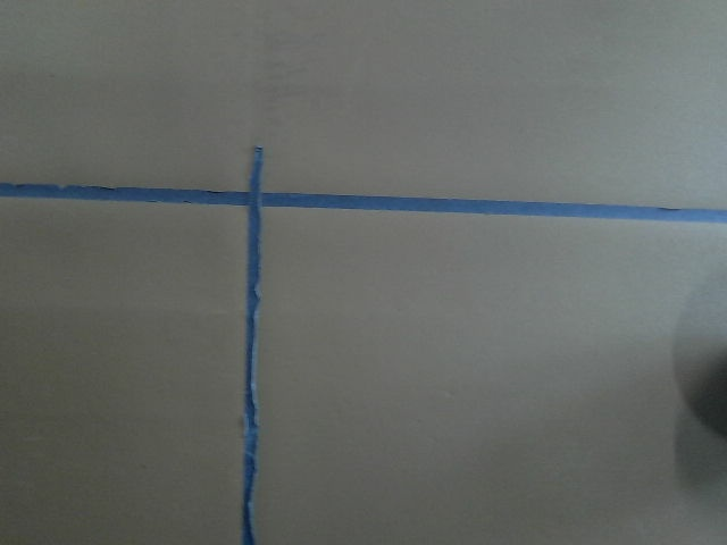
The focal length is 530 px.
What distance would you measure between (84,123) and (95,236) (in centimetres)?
8.1

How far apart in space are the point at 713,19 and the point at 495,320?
0.281 meters

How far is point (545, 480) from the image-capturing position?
380 millimetres

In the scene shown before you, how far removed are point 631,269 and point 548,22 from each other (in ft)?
0.630

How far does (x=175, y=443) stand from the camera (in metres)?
0.369

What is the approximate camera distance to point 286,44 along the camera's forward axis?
37.8 cm

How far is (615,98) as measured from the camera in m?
0.389

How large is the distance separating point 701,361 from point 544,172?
0.181 m

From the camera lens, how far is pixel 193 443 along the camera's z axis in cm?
36.9

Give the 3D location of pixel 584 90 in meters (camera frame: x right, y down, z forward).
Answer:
(0.162, -0.136, 0.388)

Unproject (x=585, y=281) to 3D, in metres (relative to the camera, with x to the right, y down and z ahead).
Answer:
(0.161, 0.004, 0.385)

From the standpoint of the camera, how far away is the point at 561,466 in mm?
381

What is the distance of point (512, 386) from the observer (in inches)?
14.98

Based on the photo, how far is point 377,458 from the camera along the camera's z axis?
0.375 m

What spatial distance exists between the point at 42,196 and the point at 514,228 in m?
0.335

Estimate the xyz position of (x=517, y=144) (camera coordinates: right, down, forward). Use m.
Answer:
(0.112, -0.095, 0.385)

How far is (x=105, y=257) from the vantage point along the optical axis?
1.213 ft

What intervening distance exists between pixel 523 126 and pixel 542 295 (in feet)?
0.408
